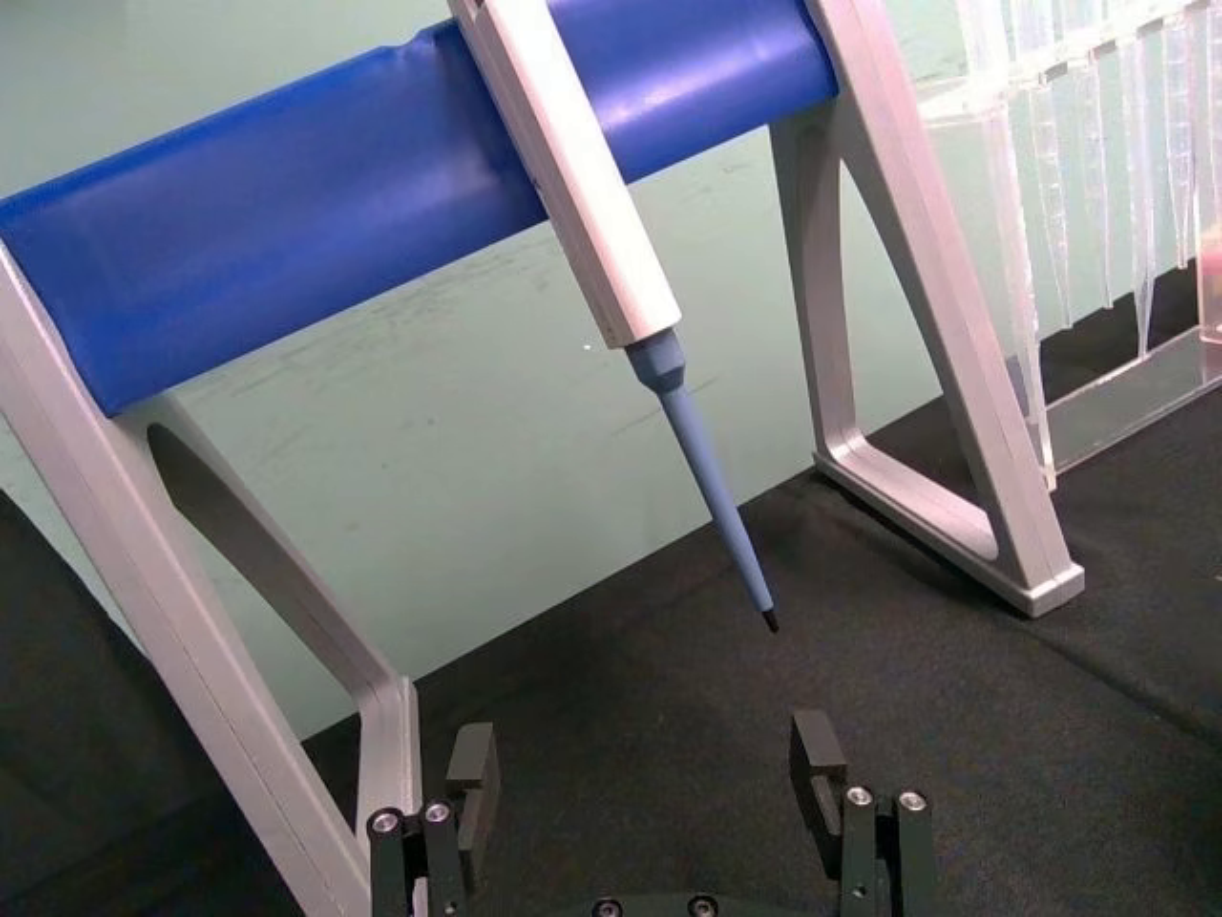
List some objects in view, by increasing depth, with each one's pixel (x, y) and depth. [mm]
white and blue pipette: [518, 48], 208 mm
clear plastic serological pipette: [1001, 121], 306 mm
clear plastic serological pipette: [1179, 60], 348 mm
clear plastic serological pipette: [1138, 104], 390 mm

